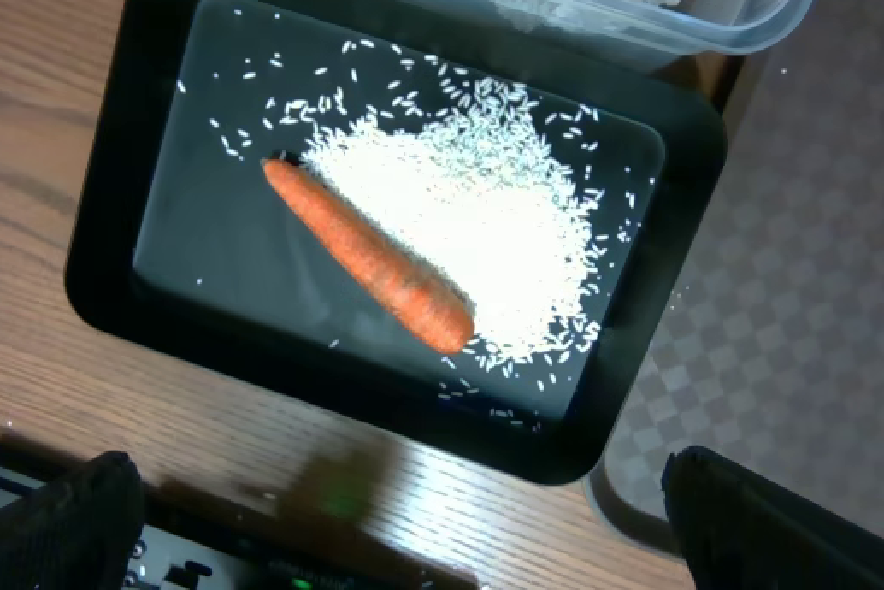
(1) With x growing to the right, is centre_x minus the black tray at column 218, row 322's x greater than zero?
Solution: yes
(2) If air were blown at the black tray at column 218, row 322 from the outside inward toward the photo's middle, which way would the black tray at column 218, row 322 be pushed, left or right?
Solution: right
